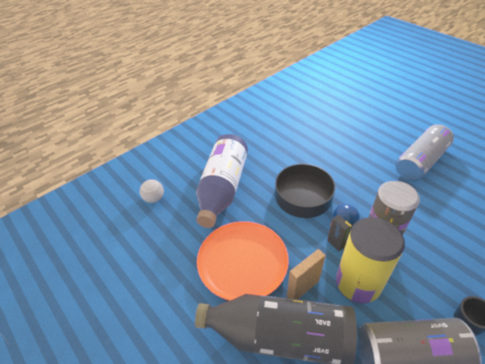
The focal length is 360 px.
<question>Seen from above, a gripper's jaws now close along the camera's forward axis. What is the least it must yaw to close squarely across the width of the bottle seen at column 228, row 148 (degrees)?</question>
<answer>78</answer>
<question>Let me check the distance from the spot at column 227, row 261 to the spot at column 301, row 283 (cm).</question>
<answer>12.9</answer>
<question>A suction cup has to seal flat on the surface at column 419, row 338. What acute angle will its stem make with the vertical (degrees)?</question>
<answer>3</answer>
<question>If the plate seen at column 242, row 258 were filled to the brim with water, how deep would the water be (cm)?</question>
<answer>1.3</answer>
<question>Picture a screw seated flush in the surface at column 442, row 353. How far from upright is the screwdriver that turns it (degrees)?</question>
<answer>28</answer>
